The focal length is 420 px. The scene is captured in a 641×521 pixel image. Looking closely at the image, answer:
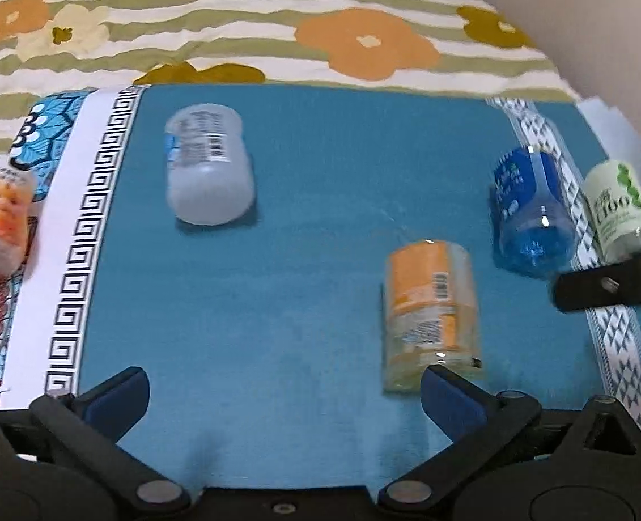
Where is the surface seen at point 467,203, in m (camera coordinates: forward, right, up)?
(0.349, 0.127, 0.049)

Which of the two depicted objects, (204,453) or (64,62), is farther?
(64,62)

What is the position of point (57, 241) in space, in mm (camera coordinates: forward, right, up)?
(283, -203, 16)

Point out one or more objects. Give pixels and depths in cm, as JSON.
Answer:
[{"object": "frosted white cup", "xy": [208, 176], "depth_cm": 26.3}, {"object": "blue cup", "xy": [527, 214], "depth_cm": 28.1}, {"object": "blue cloth", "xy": [304, 289], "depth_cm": 29.0}, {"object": "green-and-white cup", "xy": [620, 210], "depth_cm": 30.8}, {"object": "flowered striped quilt", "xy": [237, 24], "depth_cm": 76.6}, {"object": "orange-labelled cup", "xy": [429, 312], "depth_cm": 22.8}]

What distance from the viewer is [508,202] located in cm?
30.6

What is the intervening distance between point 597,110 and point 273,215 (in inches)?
18.28

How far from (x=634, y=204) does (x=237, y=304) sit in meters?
0.352

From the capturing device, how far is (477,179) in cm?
36.6

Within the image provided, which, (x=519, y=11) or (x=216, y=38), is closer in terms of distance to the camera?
(x=216, y=38)

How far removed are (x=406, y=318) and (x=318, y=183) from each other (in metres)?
0.150

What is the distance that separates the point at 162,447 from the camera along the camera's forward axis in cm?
22.5

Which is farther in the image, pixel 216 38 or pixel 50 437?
pixel 216 38

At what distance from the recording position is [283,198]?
0.327 m

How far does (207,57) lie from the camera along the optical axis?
0.711 meters

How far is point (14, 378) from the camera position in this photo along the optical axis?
0.225 meters

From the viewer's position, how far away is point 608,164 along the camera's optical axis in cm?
33.2

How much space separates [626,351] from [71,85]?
0.909m

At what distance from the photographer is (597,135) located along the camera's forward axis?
1.446ft
